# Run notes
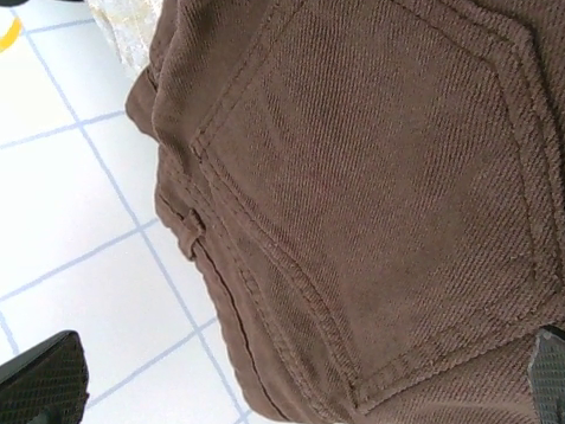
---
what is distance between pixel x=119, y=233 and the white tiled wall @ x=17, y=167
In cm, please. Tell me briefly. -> About 7.8 cm, straight-line.
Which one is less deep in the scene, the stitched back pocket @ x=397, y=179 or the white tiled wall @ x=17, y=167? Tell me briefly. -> The stitched back pocket is closer to the camera.
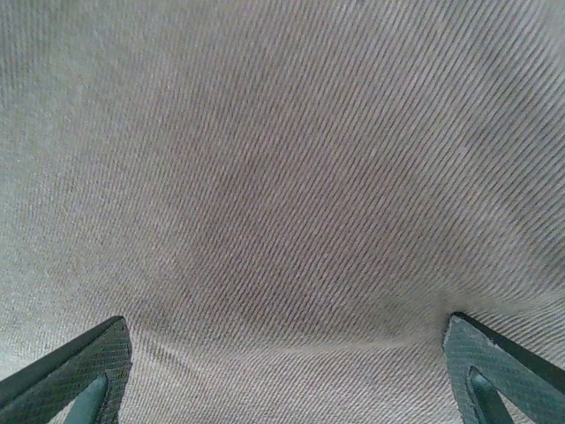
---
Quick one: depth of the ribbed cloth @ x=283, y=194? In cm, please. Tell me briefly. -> 9.4 cm or so.
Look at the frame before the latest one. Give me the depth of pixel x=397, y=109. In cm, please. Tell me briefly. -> Roughly 11.9 cm.
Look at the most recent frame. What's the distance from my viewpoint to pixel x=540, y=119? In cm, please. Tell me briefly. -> Around 7.5 cm.
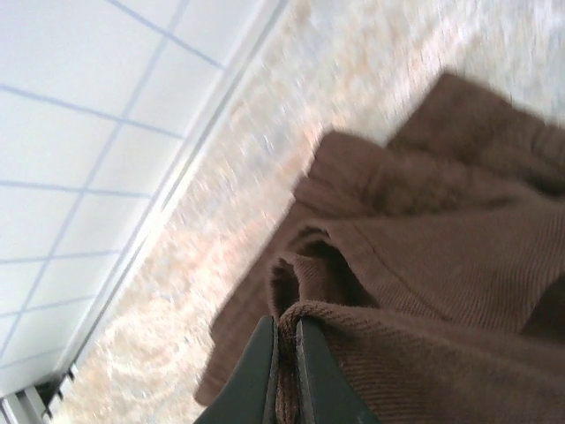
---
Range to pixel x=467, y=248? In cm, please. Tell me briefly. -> Estimated at 14.5 cm.
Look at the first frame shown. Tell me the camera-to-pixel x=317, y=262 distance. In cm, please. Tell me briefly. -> I'd say 17.2 cm.
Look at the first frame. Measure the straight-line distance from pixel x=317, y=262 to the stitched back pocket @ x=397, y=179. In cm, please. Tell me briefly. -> Close to 5.5 cm.
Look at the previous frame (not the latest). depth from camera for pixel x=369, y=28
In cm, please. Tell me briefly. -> 7.7 cm, roughly.
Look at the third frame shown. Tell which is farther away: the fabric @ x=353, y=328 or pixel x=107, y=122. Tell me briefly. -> Pixel x=107, y=122 is more distant.
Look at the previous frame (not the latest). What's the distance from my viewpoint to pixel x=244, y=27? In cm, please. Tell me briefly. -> The depth is 8.2 cm.
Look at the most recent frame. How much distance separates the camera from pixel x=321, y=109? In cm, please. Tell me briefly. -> About 21.0 cm.
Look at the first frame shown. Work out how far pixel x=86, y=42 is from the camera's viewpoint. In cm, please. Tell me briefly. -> Maybe 35.3 cm.
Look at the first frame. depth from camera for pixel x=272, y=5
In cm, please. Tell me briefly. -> Pixel x=272, y=5 sits about 13.5 cm away.
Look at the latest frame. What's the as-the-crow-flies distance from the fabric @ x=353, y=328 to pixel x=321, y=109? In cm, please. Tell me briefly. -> I get 15.1 cm.
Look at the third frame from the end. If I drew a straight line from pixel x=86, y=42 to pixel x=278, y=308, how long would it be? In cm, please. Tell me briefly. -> Just about 27.4 cm.
